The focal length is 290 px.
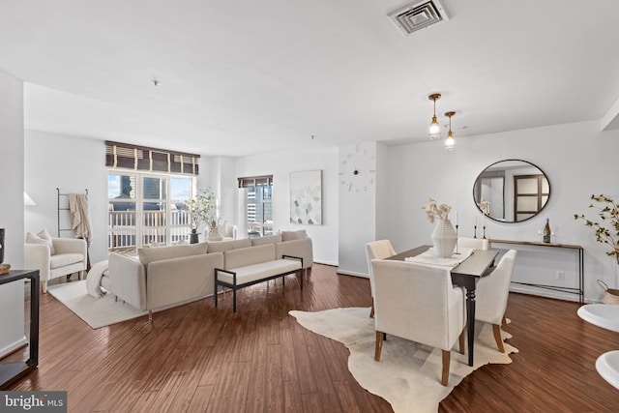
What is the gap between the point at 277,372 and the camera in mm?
2279

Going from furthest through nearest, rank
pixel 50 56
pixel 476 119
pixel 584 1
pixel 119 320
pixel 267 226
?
pixel 267 226 → pixel 476 119 → pixel 119 320 → pixel 50 56 → pixel 584 1

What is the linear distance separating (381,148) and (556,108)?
250 centimetres

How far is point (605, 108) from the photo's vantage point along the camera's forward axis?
344 centimetres

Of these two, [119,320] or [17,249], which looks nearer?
[17,249]

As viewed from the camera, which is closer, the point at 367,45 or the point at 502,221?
the point at 367,45

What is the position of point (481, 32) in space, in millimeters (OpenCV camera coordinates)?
(1152, -1168, 1932)

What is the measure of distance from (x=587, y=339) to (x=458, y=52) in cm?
306

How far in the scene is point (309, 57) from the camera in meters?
2.29

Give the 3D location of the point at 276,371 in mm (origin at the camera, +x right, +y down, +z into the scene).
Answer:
(-266, 1317, 2293)

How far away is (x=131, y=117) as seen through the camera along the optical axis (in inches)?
167

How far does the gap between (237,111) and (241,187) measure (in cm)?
427

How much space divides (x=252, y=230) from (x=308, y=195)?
211 cm

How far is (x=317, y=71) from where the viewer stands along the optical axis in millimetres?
2514

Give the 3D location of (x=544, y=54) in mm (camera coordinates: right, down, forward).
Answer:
(1797, -1163, 2205)

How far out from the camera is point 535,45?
2088 mm

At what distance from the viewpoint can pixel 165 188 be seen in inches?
276

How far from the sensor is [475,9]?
1710 mm

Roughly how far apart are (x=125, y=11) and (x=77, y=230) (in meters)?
5.03

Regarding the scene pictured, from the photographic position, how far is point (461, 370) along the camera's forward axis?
7.56ft

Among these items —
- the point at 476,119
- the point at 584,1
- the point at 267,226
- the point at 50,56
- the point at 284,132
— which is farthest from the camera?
the point at 267,226

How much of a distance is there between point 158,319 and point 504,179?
17.1 ft
